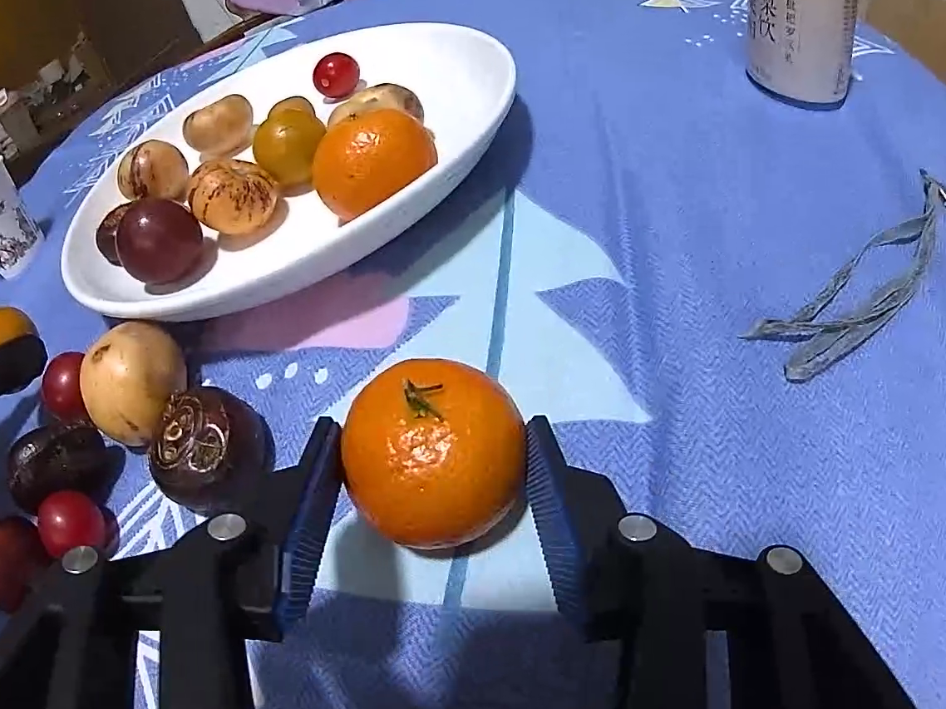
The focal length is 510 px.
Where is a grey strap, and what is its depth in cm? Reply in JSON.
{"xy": [826, 340], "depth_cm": 12.3}
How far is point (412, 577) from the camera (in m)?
0.117
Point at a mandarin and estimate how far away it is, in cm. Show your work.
Position in the image: (433, 434)
Opposite edges: (341, 453), (524, 453)
Apparent size = 524 - 341 = 183 px
Real size ≈ 4.0 cm
Distance from the camera = focal length × real size / apparent size = 510 × 4.0 / 183 = 11.1 cm
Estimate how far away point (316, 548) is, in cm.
8.5
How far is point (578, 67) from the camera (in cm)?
27.9
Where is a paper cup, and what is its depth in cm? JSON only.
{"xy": [13, 250], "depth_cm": 30.5}
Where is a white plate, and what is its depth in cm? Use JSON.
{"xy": [461, 74], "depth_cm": 26.1}
